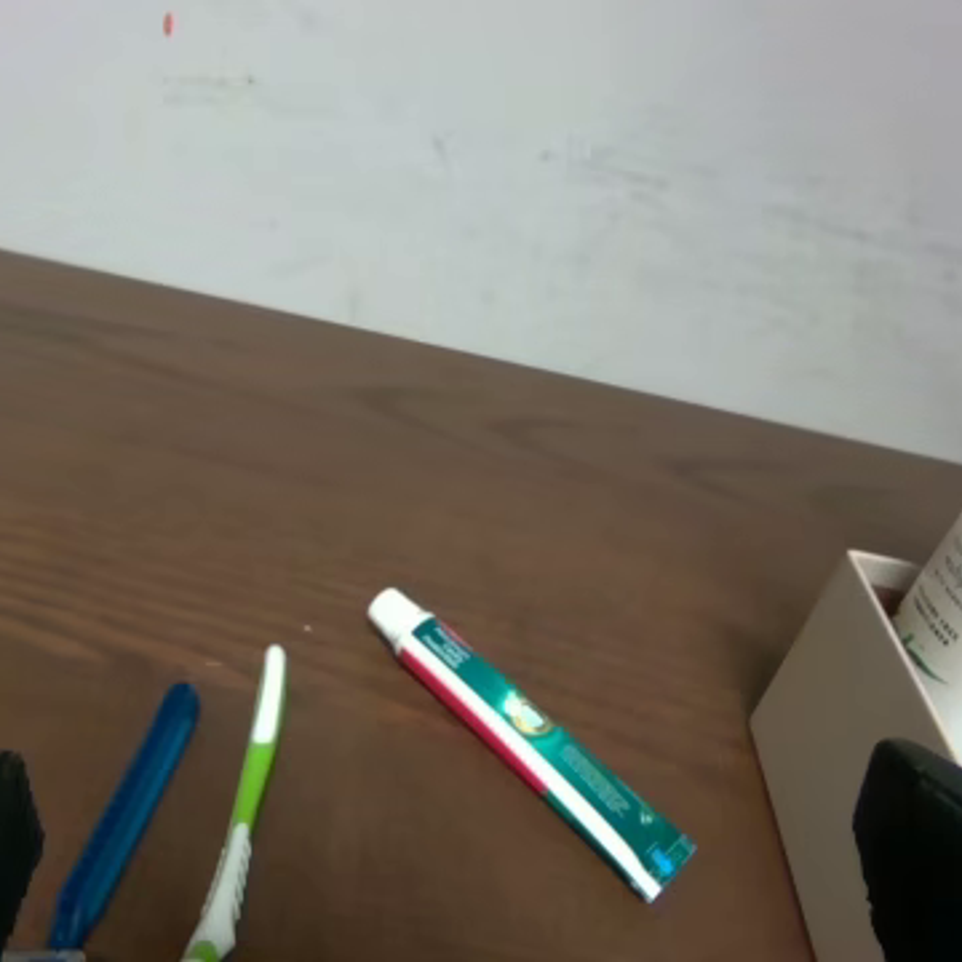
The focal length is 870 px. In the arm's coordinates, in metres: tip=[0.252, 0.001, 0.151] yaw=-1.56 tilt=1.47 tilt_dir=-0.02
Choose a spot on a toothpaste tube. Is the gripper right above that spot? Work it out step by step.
Toothpaste tube: at (629, 832)
Where the gripper would land: below the picture
Offset right in the picture ≈ 0.104 m
Offset up in the picture ≈ 0.119 m
Picture right, in the arm's axes = (cos(yaw), sin(yaw)) = (cos(-1.56), sin(-1.56)) = (0.011, -1.000)
Picture up, in the arm's axes = (-sin(yaw), cos(yaw)) = (1.000, 0.011)
Move = offset right × picture right + offset up × picture up = 0.104 × (0.011, -1.000) + 0.119 × (1.000, 0.011) = (0.120, -0.103) m
Goal = tip + move = (0.252, 0.001) + (0.120, -0.103) = (0.372, -0.102) m
Distance to move = √(0.120² + (-0.103)²) = 0.158 m
Lined up (within 0.02 m)? 0.158 ≥ 0.02, so no
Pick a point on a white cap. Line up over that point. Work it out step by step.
White cap: at (394, 613)
Where the gripper would land: below the picture
Offset right in the picture ≈ 0.021 m
Offset up in the picture ≈ 0.200 m
Picture right, in the arm's axes = (cos(yaw), sin(yaw)) = (cos(-1.56), sin(-1.56)) = (0.011, -1.000)
Picture up, in the arm's axes = (-sin(yaw), cos(yaw)) = (1.000, 0.011)
Move = offset right × picture right + offset up × picture up = 0.021 × (0.011, -1.000) + 0.200 × (1.000, 0.011) = (0.200, -0.019) m
Goal = tip + move = (0.252, 0.001) + (0.200, -0.019) = (0.452, -0.018) m
Distance to move = √(0.200² + (-0.019)²) = 0.201 m
Lined up already (within 0.02 m)? 0.201 ≥ 0.02, so no
